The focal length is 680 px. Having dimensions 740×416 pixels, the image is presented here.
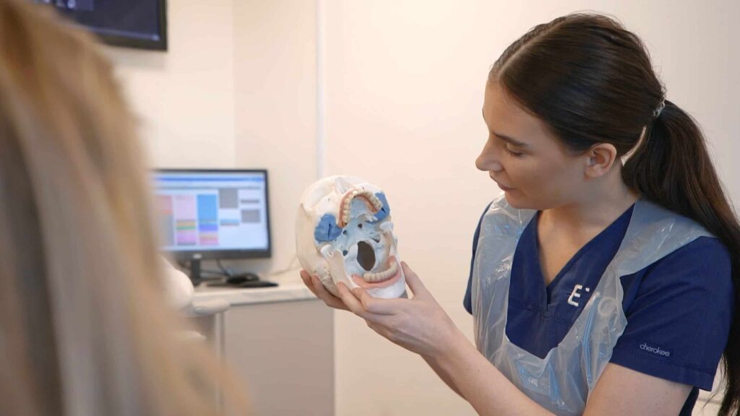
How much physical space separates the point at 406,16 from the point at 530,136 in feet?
4.84

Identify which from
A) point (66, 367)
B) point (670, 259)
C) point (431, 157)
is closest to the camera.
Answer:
point (66, 367)

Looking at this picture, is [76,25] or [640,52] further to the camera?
[640,52]

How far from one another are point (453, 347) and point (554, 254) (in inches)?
13.9

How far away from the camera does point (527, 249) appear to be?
156cm

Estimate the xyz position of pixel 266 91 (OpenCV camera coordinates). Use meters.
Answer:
(-0.50, -0.56, 3.24)

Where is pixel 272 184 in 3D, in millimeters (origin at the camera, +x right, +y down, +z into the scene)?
(-469, -113, 3264)

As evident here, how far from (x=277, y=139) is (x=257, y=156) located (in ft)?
0.55

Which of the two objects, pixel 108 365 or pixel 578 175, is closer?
pixel 108 365

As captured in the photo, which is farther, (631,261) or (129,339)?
(631,261)

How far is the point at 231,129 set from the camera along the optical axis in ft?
11.2

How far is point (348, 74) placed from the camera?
2.91m

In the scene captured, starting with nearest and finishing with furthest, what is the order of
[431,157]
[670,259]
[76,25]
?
1. [76,25]
2. [670,259]
3. [431,157]

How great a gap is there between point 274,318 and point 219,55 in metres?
1.35

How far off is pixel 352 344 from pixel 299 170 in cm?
83

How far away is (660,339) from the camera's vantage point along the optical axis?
121cm

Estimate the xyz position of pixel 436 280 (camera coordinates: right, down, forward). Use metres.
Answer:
(0.26, 0.28, 2.61)

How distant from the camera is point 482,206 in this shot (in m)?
2.40

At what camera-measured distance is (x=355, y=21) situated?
2861 mm

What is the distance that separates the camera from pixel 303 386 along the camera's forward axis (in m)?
3.00

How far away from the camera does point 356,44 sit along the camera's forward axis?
286 cm

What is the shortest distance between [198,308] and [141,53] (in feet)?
4.61

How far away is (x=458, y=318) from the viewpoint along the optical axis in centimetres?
252
